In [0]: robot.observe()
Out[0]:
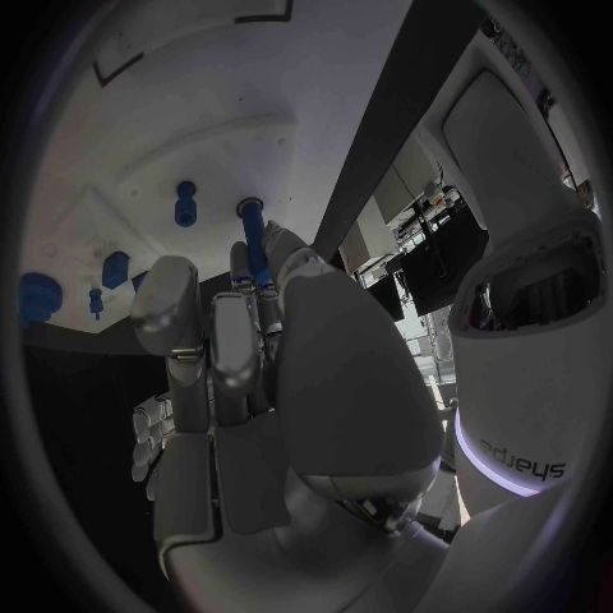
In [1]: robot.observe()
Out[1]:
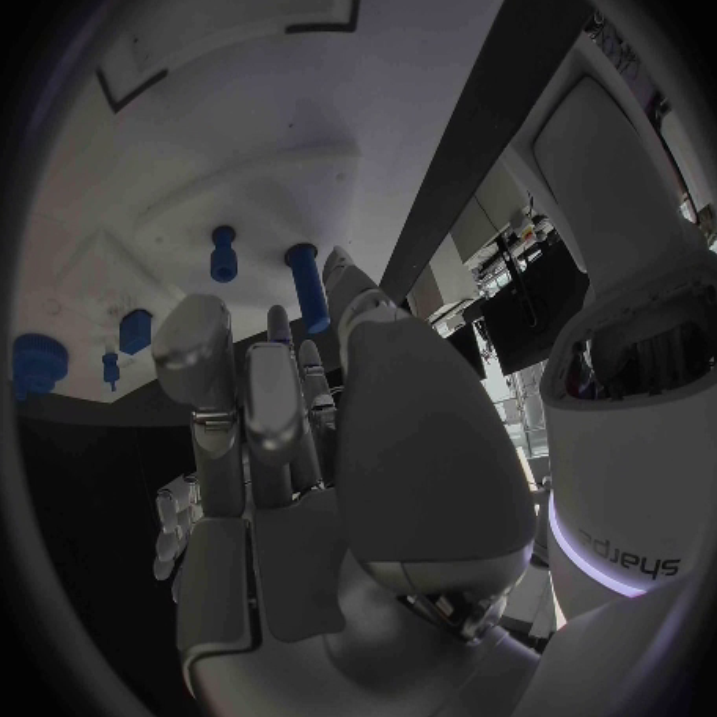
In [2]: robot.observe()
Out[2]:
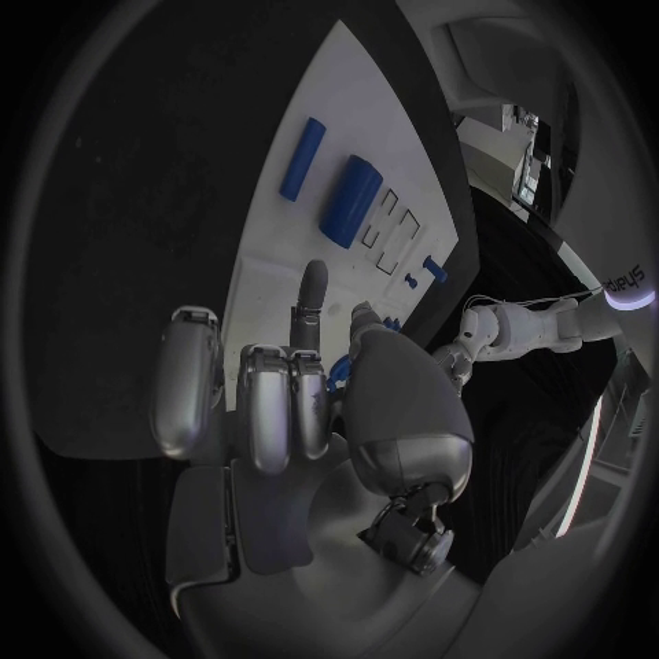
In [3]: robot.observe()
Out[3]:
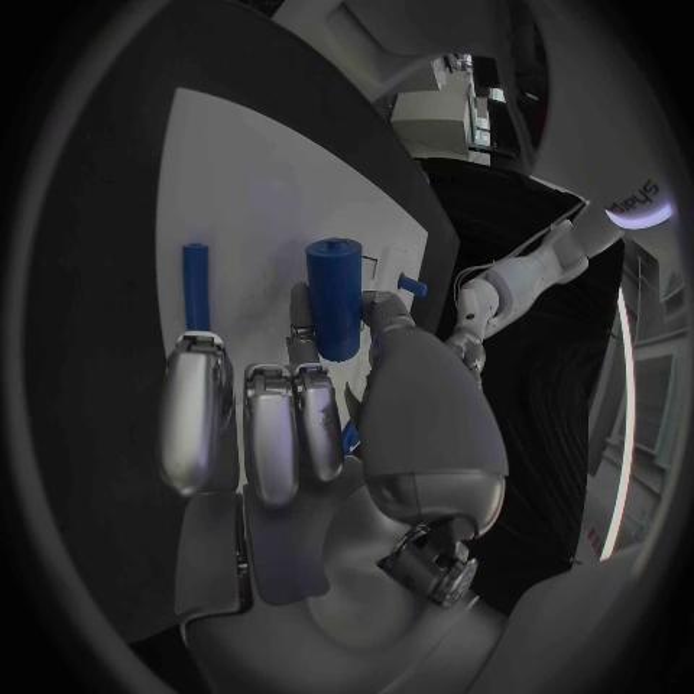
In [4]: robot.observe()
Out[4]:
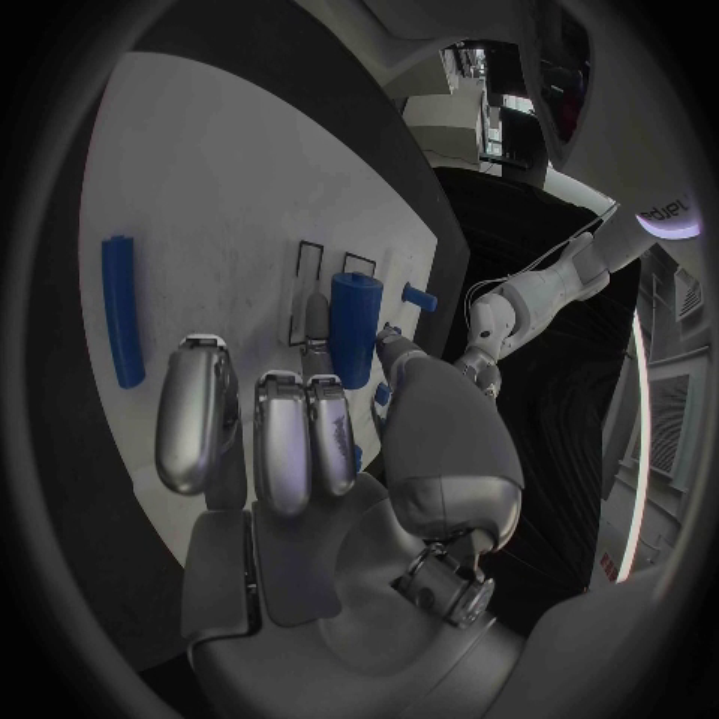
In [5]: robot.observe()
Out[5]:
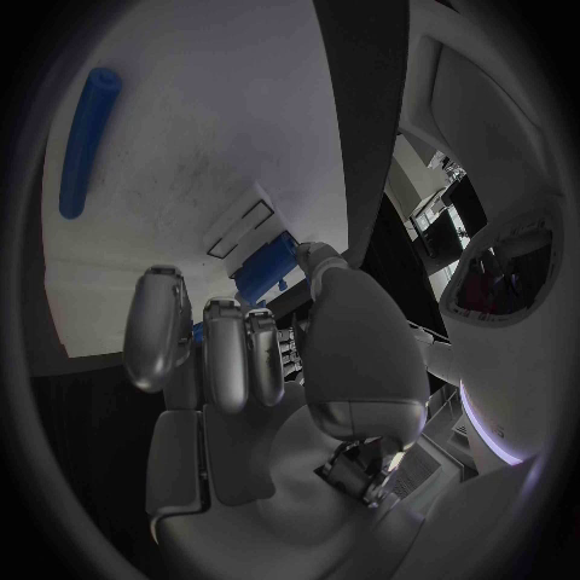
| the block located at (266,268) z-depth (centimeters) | 13 |
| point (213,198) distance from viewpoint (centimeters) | 9 |
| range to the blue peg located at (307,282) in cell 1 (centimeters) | 12 |
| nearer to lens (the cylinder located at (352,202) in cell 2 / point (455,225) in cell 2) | cylinder located at (352,202) in cell 2 |
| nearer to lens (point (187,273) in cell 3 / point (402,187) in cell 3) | point (187,273) in cell 3 |
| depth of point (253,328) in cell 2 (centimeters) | 18 |
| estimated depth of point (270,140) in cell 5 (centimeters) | 8 |
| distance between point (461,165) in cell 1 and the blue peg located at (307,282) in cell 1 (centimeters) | 12 |
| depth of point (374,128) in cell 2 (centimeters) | 13 |
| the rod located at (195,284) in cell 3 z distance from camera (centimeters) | 8 |
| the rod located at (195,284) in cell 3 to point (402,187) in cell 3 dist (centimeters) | 26 |
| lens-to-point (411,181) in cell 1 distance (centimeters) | 11 |
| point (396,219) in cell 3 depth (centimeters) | 23 |
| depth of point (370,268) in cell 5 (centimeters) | 129 |
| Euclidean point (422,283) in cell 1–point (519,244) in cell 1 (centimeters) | 67 |
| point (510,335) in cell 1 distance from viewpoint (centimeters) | 90 |
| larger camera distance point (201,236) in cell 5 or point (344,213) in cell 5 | point (344,213) in cell 5 |
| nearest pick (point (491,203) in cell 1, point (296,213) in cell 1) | point (296,213) in cell 1 |
